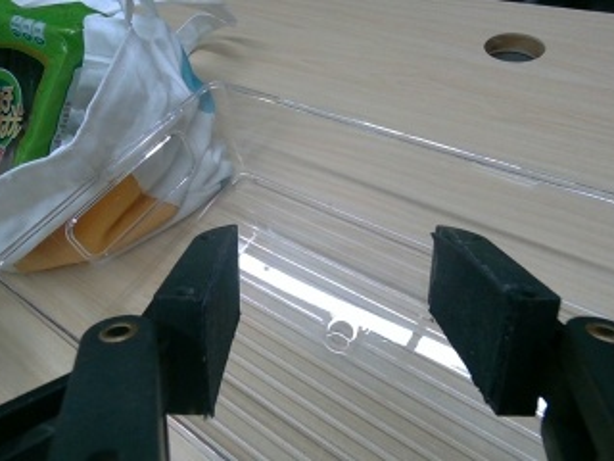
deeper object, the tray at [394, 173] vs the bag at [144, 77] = The tray
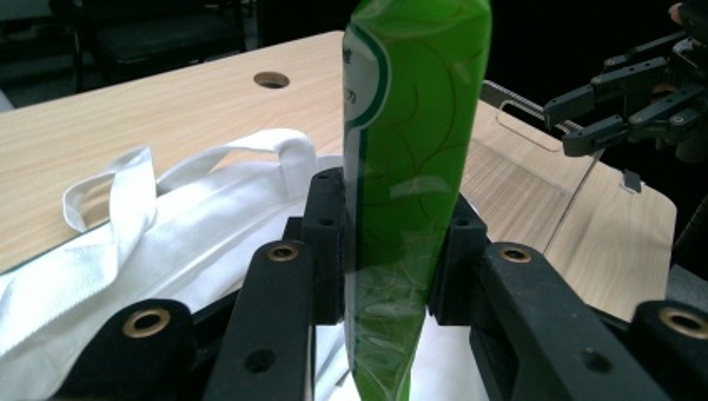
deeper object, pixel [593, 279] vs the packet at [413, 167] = Pixel [593, 279]
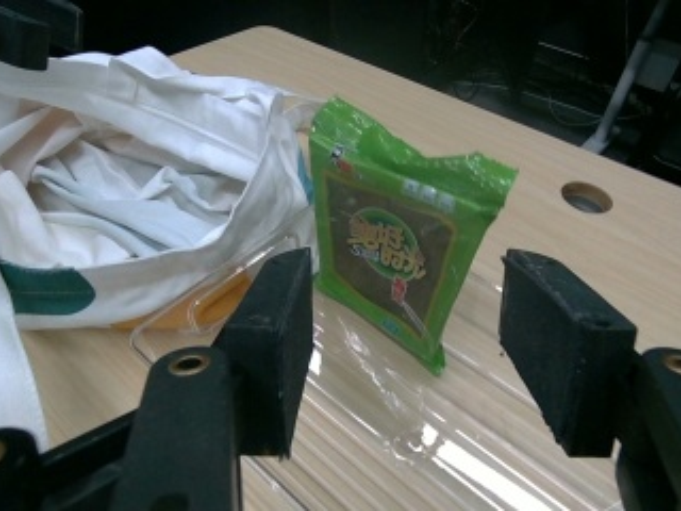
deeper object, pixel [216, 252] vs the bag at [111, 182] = The bag at [111, 182]
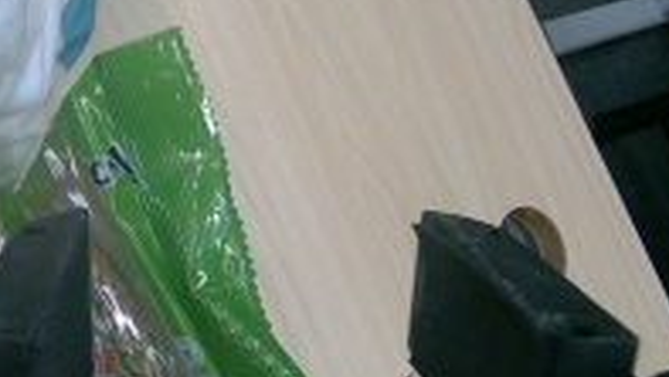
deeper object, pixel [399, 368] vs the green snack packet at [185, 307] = Pixel [399, 368]
